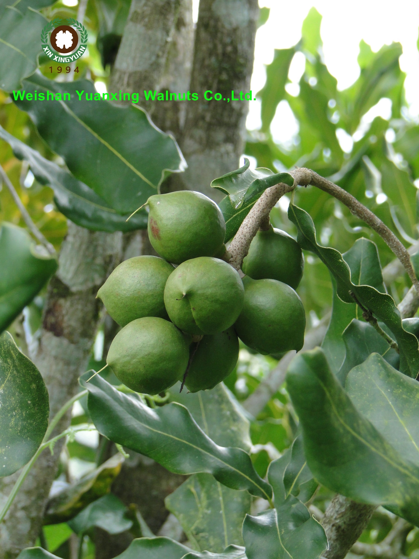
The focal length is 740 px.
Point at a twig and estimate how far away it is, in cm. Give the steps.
Location: (254, 223)
Edges: (229, 262), (280, 183)
Apparent size = √((280 − 229)² + (262 − 183)²) = 94 px
Physical size ≈ 3.9 cm
Depth = focal length × physical size ÷ apparent size = 740 × 3.9 ÷ 94 = 30.7 cm
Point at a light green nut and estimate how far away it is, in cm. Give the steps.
Location: (148, 354)
Edges: (107, 363), (189, 344)
Apparent size = √((189 − 107)² + (363 − 344)²) = 84 px
Physical size ≈ 3.2 cm
Depth = focal length × physical size ÷ apparent size = 740 × 3.2 ÷ 84 = 28.2 cm
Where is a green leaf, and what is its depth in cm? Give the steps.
Location: (169, 438)
Edges: (80, 380), (270, 489)
Apparent size = √((270 − 80)² + (489 − 380)²) = 219 px
Physical size ≈ 10.4 cm
Depth = focal length × physical size ÷ apparent size = 740 × 10.4 ÷ 219 = 35.1 cm
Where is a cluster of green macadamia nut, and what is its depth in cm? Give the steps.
Location: (200, 299)
Edges: (108, 353), (297, 244)
Apparent size = √((297 − 108)² + (353 − 244)²) = 218 px
Physical size ≈ 8.7 cm
Depth = focal length × physical size ÷ apparent size = 740 × 8.7 ÷ 218 = 29.5 cm
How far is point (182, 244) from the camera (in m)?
0.293
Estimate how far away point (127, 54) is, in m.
0.475
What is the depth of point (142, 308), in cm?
29.3
